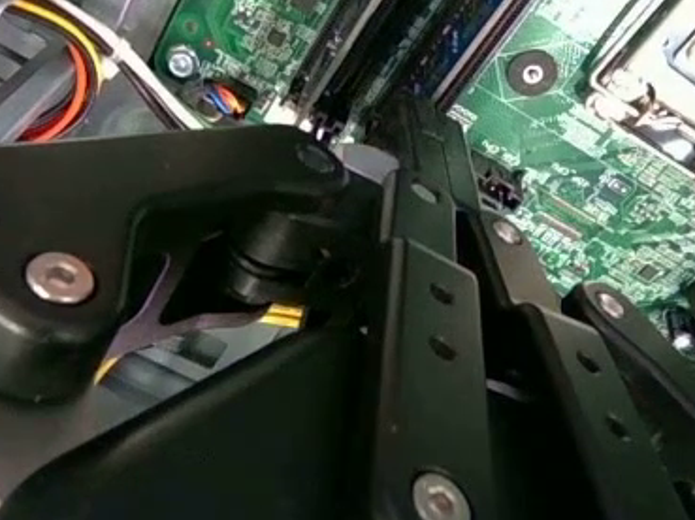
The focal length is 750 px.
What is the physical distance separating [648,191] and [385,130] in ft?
0.26

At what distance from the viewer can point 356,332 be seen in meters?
0.09

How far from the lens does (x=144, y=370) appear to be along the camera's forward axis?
26.1cm

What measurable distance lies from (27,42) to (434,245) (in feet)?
0.45

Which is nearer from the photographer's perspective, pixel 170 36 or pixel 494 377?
pixel 494 377

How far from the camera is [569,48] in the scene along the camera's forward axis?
172 mm

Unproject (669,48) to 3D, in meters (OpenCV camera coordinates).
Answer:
(0.073, -0.048, 0.164)

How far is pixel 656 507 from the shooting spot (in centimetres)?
7.8

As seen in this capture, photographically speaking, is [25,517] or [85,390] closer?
[25,517]

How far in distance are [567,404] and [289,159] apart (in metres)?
0.05

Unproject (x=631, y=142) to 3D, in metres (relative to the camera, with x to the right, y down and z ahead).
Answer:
(0.072, -0.030, 0.186)

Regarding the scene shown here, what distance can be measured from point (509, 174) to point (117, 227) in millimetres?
130

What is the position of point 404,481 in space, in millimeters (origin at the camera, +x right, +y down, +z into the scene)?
(5, 19, 67)

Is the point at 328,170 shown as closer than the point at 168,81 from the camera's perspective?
Yes

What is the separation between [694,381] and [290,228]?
6.4cm

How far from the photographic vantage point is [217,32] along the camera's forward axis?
0.583 feet

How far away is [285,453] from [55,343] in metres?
0.02

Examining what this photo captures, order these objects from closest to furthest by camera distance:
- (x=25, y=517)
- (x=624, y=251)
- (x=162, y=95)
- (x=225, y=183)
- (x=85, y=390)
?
(x=25, y=517) → (x=85, y=390) → (x=225, y=183) → (x=162, y=95) → (x=624, y=251)

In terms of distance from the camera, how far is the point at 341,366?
0.09 m

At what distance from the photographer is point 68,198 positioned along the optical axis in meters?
0.09

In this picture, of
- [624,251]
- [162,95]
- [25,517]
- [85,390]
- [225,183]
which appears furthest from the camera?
[624,251]

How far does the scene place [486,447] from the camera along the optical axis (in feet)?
0.25

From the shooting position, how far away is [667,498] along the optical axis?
8.0 centimetres
